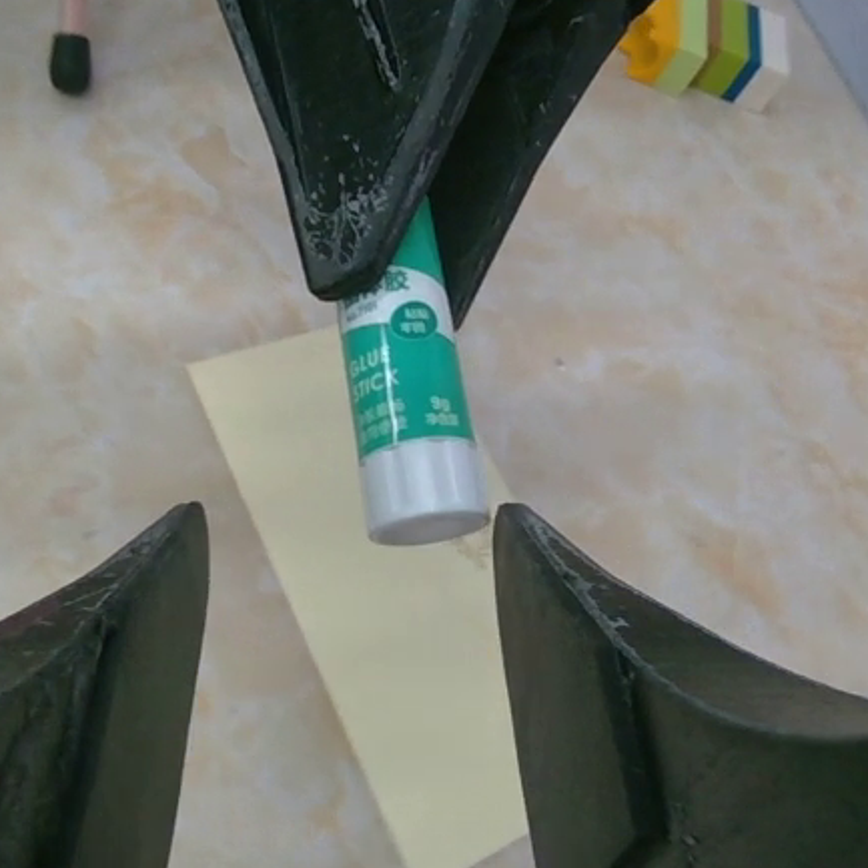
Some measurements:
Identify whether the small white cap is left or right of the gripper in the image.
right
